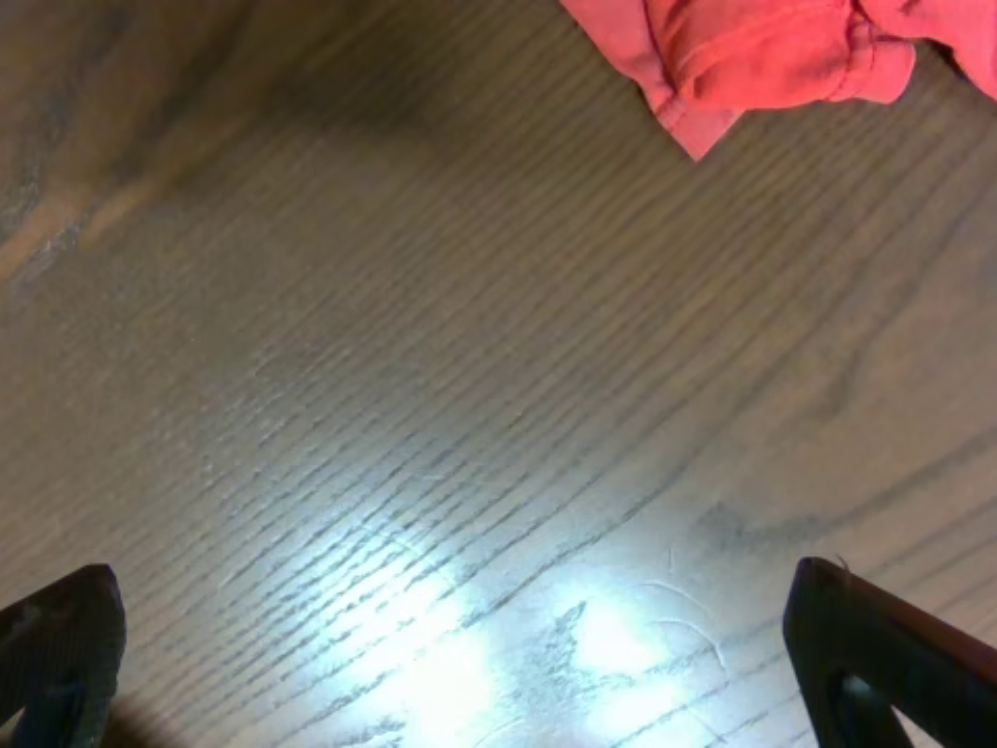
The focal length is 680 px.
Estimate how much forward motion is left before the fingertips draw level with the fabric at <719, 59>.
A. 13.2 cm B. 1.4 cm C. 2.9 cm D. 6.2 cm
A
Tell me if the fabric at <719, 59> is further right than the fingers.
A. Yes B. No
A
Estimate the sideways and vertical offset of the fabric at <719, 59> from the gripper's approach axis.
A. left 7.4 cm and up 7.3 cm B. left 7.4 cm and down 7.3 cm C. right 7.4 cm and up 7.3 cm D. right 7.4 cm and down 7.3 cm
C
